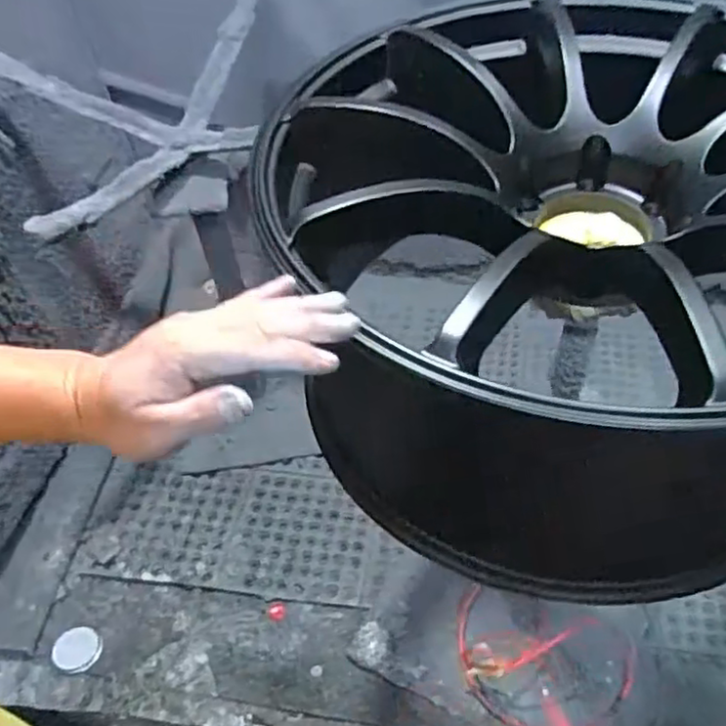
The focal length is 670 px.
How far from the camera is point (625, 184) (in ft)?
2.170

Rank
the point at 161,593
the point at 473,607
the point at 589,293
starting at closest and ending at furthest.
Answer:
the point at 589,293 < the point at 473,607 < the point at 161,593

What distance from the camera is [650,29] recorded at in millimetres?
755

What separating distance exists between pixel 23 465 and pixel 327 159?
50.33 inches

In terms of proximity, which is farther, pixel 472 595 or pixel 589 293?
pixel 472 595

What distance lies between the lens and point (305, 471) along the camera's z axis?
1633mm

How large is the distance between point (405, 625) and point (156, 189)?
3.175 ft

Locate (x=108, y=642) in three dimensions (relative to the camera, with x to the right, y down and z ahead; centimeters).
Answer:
(-52.9, 59.1, 140.4)

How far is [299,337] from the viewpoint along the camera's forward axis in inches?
15.13

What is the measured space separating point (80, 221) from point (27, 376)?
2.350ft

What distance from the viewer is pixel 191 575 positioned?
147.7 centimetres

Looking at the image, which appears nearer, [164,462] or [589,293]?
[589,293]

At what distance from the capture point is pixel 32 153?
1.538 metres

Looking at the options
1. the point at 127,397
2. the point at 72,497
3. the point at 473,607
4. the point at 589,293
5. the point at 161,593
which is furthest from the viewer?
the point at 72,497

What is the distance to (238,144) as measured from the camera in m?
1.268

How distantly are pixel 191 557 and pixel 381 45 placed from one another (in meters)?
1.172

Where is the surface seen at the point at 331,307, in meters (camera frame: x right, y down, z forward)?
(-0.017, -0.031, 0.404)

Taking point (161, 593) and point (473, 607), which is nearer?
point (473, 607)

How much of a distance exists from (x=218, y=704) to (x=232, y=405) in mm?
1149

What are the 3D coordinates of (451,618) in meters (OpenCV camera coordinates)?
(0.183, 0.526, 1.312)

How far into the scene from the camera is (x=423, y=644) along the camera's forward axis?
129.5 cm

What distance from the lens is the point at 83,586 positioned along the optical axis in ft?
4.847

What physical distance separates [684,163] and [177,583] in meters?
1.294
